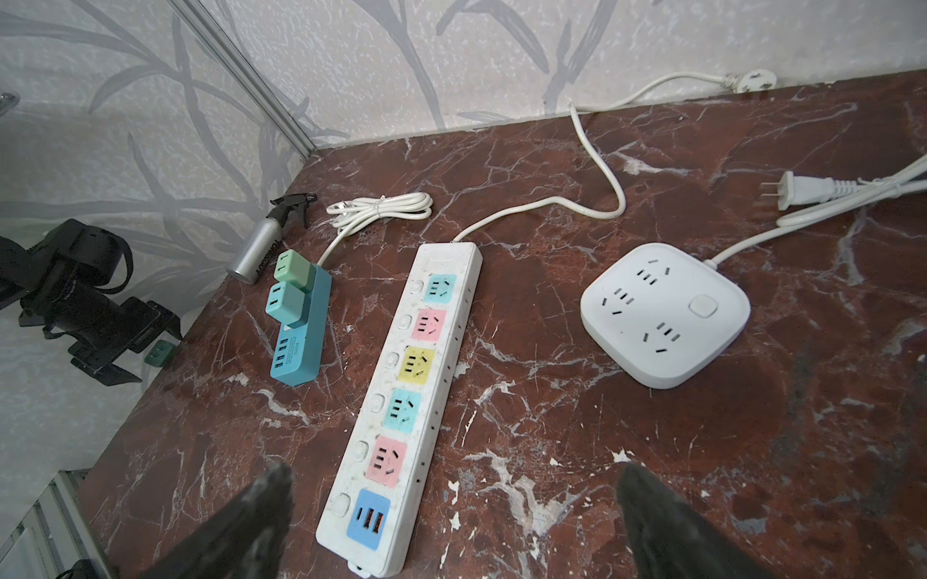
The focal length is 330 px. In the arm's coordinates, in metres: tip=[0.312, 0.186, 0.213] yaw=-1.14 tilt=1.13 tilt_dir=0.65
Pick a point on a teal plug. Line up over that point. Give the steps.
Teal plug: pixel (287, 300)
Spot straight below the gripper: (558, 515)
Offset right in the image ≈ -0.277 m
Offset up in the image ≈ 0.214 m
Image right, in the arm's axes = (cos(yaw), sin(yaw)) = (cos(-1.14), sin(-1.14)) = (0.418, -0.909)
Image up, in the arm's axes = (-sin(yaw), cos(yaw)) = (0.909, 0.418)
Move = offset right * image right + offset up * image up = -0.277 * (0.418, -0.909) + 0.214 * (0.909, 0.418) = (0.079, 0.341) m
Goal = tip + move = (0.312, 0.186) + (0.079, 0.341) = (0.391, 0.527) m
Distance to move = sqrt(0.079^2 + 0.341^2) = 0.350 m
Lined up to begin with (within 0.02 m)? 0.350 >= 0.02, so no
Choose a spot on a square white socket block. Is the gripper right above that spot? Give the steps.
Square white socket block: pixel (664, 312)
Spot straight below the gripper: (558, 515)
Offset right in the image ≈ 0.111 m
Offset up in the image ≈ 0.123 m
Image right, in the arm's axes = (cos(yaw), sin(yaw)) = (cos(-1.14), sin(-1.14)) = (0.418, -0.909)
Image up, in the arm's axes = (-sin(yaw), cos(yaw)) = (0.909, 0.418)
Move = offset right * image right + offset up * image up = 0.111 * (0.418, -0.909) + 0.123 * (0.909, 0.418) = (0.158, -0.049) m
Goal = tip + move = (0.312, 0.186) + (0.158, -0.049) = (0.470, 0.137) m
Distance to move = sqrt(0.158^2 + (-0.049)^2) = 0.165 m
Lined up (within 0.02 m)? 0.165 >= 0.02, so no
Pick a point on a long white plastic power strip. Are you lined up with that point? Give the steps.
Long white plastic power strip: pixel (372, 507)
Spot straight below the gripper: (558, 515)
Offset right in the image ≈ -0.149 m
Offset up in the image ≈ 0.007 m
Image right, in the arm's axes = (cos(yaw), sin(yaw)) = (cos(-1.14), sin(-1.14)) = (0.418, -0.909)
Image up, in the arm's axes = (-sin(yaw), cos(yaw)) = (0.909, 0.418)
Move = offset right * image right + offset up * image up = -0.149 * (0.418, -0.909) + 0.007 * (0.909, 0.418) = (-0.056, 0.138) m
Goal = tip + move = (0.312, 0.186) + (-0.056, 0.138) = (0.256, 0.324) m
Distance to move = sqrt((-0.056)^2 + 0.138^2) = 0.149 m
Lined up (within 0.02 m)? 0.149 >= 0.02, so no
